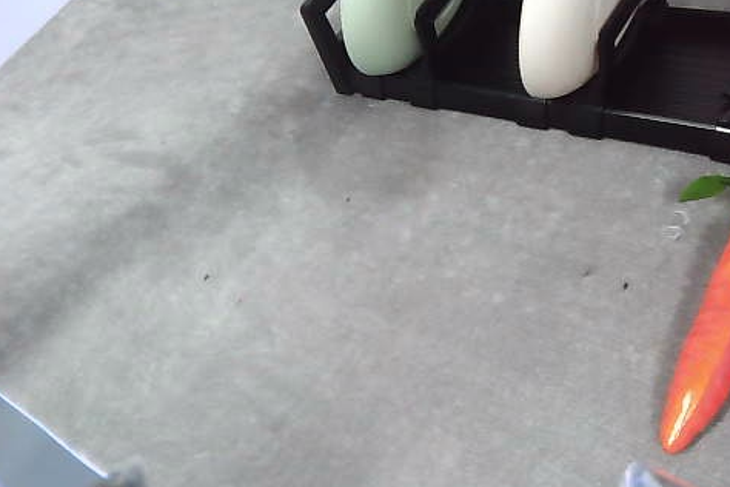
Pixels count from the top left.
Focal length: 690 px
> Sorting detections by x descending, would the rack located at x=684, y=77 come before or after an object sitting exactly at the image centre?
before
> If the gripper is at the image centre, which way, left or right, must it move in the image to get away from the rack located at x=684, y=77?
left
